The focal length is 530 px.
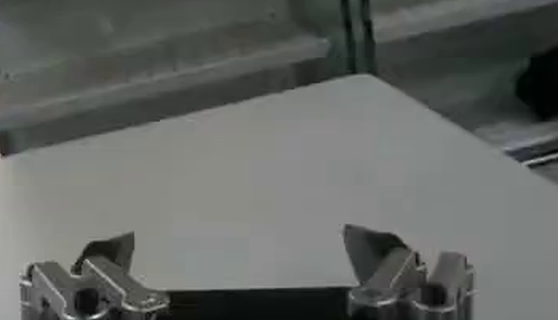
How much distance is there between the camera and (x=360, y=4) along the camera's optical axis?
1103 mm

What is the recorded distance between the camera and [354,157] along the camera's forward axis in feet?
1.587

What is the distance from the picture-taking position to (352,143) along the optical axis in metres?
0.511

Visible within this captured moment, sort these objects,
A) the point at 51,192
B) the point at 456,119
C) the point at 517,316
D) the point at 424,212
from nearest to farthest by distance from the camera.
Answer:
the point at 517,316, the point at 424,212, the point at 51,192, the point at 456,119

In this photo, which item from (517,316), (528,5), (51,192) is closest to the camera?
(517,316)

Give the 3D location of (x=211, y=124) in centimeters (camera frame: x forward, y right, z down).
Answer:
(63.6, -8.2, -4.4)

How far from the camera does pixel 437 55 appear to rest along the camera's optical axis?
1653 mm

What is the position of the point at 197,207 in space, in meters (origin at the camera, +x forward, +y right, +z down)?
(0.444, -0.069, 0.039)

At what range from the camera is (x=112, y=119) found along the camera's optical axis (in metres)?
1.506

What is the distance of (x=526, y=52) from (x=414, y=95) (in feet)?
1.255

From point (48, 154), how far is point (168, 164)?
19.6cm

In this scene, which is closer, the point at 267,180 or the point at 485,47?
the point at 267,180

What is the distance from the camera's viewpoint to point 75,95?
1161mm

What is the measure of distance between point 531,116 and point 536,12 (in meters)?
0.390

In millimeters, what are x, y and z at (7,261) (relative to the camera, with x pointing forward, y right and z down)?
(410, -218, 82)

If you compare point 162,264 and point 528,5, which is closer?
point 162,264

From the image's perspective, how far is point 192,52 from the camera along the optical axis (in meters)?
1.335

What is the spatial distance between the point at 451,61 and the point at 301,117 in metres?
1.208

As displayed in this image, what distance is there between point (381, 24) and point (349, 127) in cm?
77.6

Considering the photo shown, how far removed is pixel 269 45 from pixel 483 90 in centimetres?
79.8

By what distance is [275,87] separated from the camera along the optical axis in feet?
5.186

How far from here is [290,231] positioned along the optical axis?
0.386 metres

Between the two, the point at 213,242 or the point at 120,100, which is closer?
the point at 213,242
